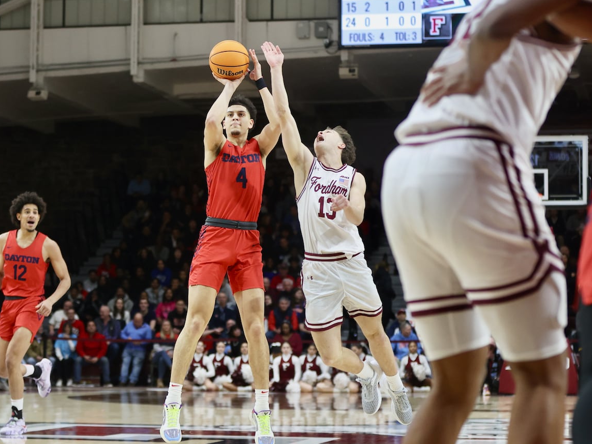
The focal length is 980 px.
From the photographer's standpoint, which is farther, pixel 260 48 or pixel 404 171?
pixel 260 48

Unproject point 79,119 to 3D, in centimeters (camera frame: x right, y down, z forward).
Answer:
(-524, -248, 2338)

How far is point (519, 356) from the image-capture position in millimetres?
2586

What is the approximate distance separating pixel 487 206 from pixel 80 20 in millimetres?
16279

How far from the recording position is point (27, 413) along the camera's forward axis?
9960mm

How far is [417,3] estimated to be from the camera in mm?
14378

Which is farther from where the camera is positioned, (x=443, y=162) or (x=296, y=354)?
(x=296, y=354)

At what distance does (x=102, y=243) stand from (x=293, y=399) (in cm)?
1116

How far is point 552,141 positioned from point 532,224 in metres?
12.0

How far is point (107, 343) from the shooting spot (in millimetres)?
16765

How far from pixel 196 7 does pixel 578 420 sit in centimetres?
1604

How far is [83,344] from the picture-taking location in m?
16.6

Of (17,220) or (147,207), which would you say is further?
(147,207)

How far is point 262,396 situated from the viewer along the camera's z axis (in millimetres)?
6471

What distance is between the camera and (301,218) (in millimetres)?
7614

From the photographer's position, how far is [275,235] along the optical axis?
800 inches

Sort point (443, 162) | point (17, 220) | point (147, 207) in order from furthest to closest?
point (147, 207) → point (17, 220) → point (443, 162)

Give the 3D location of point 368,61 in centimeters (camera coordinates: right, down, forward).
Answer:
(130, -289, 1763)

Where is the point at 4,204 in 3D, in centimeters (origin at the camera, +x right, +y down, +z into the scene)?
(-700, -43, 2309)

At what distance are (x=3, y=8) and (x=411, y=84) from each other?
26.6 ft

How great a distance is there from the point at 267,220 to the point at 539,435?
18146 mm

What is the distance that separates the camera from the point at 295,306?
16.8m

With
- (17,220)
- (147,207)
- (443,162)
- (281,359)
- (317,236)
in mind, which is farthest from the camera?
(147,207)
